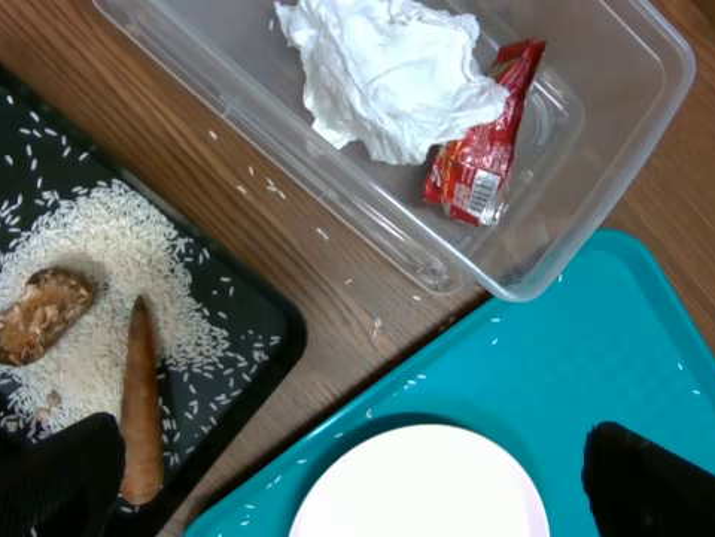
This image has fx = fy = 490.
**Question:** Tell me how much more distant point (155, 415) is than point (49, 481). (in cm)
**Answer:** Around 23 cm

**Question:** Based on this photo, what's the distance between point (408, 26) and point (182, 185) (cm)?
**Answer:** Around 18 cm

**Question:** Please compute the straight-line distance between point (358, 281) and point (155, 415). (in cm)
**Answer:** Around 16 cm

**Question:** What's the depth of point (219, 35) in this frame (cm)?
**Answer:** Around 33 cm

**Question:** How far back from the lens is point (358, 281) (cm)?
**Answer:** Around 34 cm

